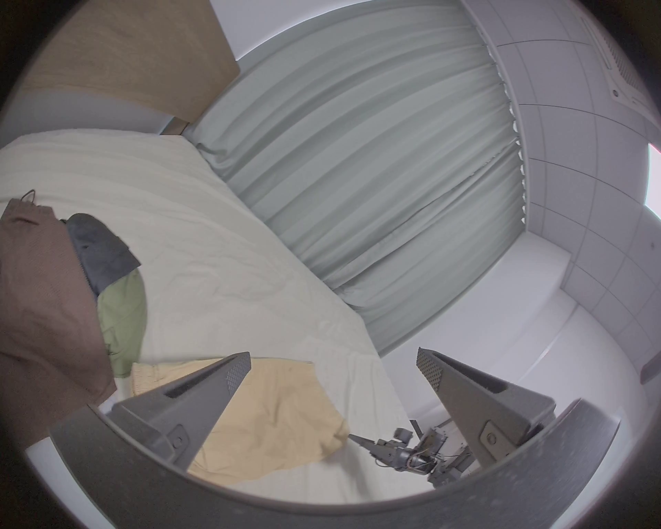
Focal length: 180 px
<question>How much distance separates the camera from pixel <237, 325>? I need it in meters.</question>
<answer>0.386 meters</answer>
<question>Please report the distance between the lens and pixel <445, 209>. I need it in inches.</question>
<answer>49.8 inches</answer>
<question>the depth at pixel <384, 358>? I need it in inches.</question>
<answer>80.1 inches</answer>
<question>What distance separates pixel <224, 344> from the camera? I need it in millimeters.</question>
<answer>317 millimeters</answer>
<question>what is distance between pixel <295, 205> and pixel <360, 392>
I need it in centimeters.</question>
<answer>107.3 centimeters</answer>
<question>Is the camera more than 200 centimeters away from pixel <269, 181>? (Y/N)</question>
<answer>N</answer>
